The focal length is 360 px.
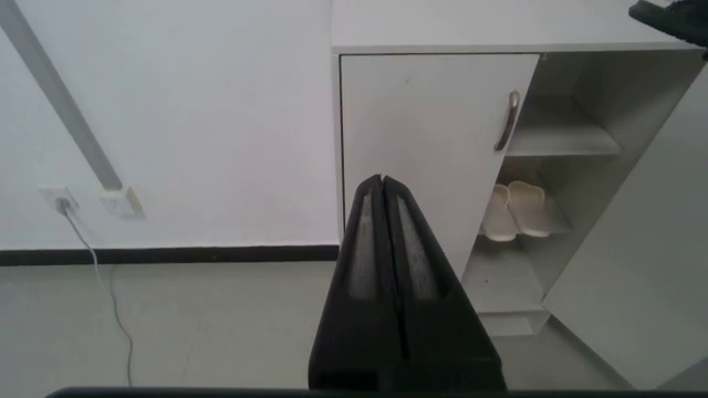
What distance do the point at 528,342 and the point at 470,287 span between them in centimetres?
26.8

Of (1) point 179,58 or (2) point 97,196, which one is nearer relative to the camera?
(1) point 179,58

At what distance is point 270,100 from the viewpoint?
0.827 m

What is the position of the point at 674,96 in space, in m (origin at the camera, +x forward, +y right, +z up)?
(0.566, 0.506, 0.167)

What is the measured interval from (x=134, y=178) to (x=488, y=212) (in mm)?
920

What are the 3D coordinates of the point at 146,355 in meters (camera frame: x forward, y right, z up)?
(1.019, -0.582, -0.431)

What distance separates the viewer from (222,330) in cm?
106.6

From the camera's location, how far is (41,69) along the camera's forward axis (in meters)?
0.754

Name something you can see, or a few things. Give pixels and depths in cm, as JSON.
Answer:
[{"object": "slim bar handle", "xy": [509, 121], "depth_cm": 52.6}]

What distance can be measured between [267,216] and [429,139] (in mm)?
672

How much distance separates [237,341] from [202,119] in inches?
24.62

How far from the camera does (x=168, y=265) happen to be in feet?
3.969

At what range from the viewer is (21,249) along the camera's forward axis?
1.169m

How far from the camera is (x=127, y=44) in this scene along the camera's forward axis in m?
0.736

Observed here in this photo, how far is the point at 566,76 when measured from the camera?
2.664ft

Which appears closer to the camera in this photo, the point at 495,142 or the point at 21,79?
the point at 495,142

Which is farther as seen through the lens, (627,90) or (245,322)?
(245,322)

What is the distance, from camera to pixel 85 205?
1.040 m
